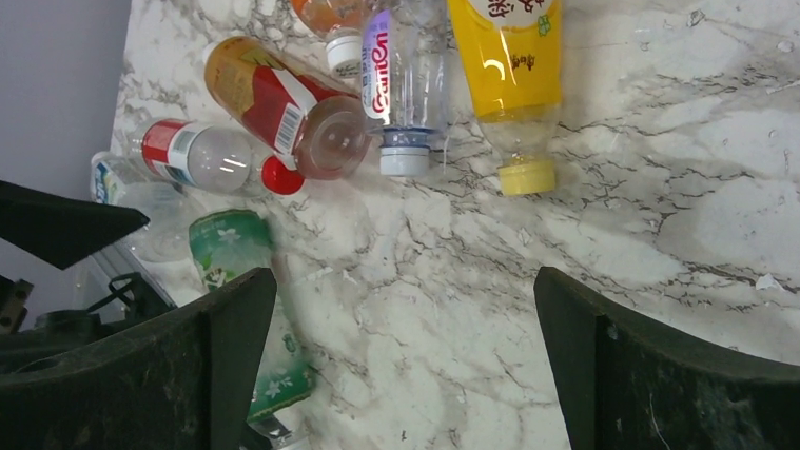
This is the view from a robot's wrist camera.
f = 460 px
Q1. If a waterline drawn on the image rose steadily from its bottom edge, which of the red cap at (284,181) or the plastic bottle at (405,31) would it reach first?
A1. The red cap.

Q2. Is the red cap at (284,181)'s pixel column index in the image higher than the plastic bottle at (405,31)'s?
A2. No.

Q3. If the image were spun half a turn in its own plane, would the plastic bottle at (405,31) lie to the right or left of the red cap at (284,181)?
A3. Left.

